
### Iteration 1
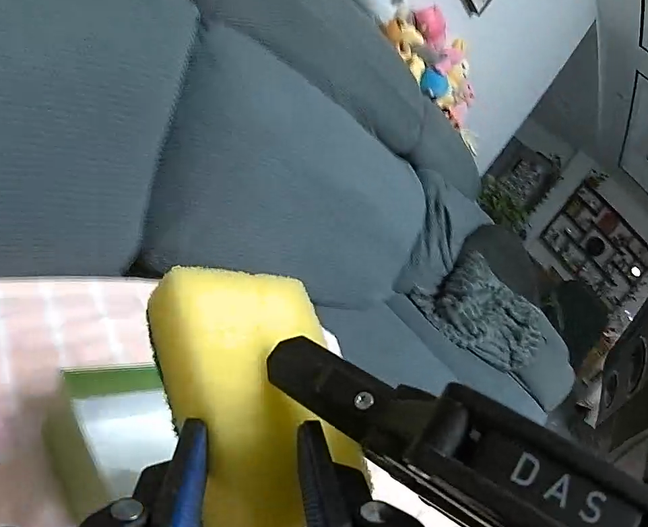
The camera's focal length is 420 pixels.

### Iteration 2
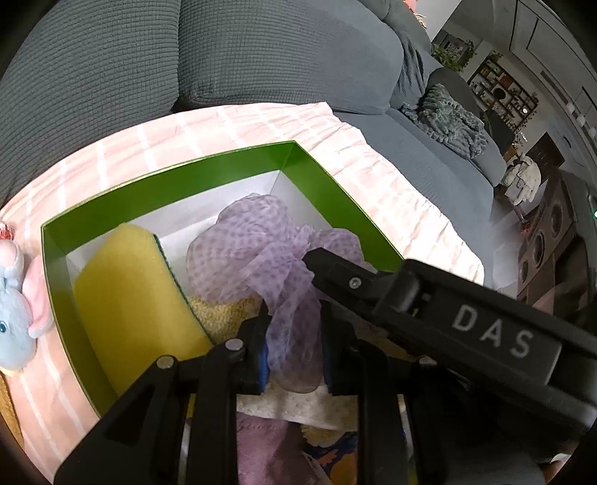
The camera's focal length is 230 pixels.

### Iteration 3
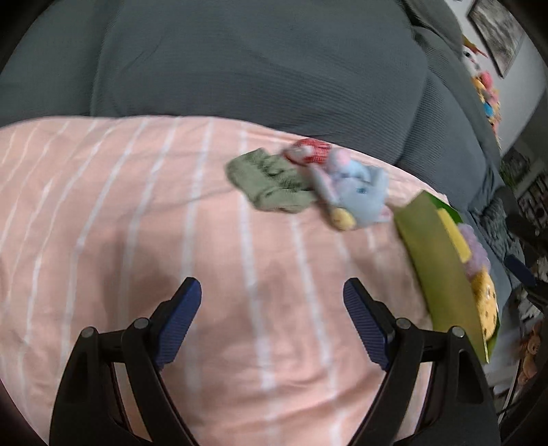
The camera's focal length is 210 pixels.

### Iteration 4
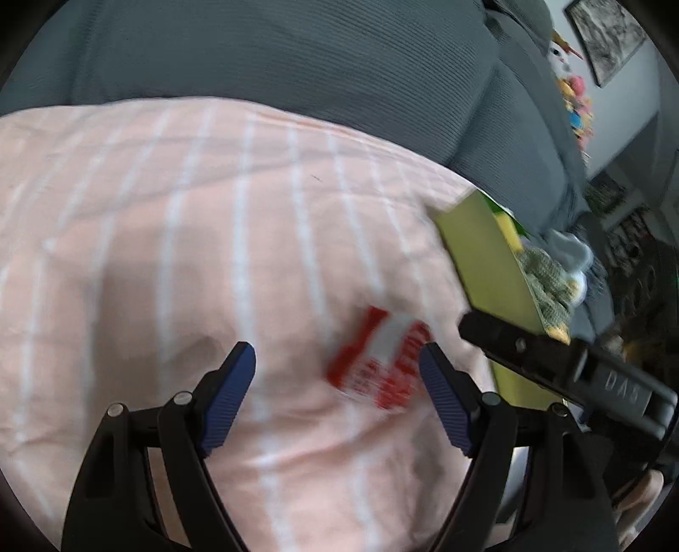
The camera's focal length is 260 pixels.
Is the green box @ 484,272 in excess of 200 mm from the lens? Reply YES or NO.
YES

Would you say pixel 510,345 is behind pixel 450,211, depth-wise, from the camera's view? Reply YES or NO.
NO

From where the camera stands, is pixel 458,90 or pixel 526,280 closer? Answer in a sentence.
Pixel 526,280 sits closer.

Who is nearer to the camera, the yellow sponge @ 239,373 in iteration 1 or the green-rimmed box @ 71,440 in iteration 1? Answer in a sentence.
The yellow sponge is in front.

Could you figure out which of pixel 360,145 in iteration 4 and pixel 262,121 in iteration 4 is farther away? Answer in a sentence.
The more distant is pixel 360,145 in iteration 4.

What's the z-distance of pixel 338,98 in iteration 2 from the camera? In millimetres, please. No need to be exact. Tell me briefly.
Close to 421 mm.

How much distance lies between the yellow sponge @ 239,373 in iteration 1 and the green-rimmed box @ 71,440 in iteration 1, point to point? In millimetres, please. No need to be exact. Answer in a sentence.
That's roughly 168 mm.

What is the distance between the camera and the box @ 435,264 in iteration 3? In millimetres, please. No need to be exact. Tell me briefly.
214 mm or so.

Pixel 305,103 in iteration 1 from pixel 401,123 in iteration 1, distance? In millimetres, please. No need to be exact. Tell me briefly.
About 428 mm.

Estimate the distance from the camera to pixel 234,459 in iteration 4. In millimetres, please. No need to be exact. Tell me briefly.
110 mm or so.

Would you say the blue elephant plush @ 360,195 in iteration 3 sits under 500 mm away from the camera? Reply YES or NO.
YES

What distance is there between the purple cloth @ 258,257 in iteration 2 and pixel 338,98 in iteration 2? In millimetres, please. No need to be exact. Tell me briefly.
Around 468 mm.

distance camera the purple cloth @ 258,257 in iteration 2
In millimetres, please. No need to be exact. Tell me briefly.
Approximately 99 mm.

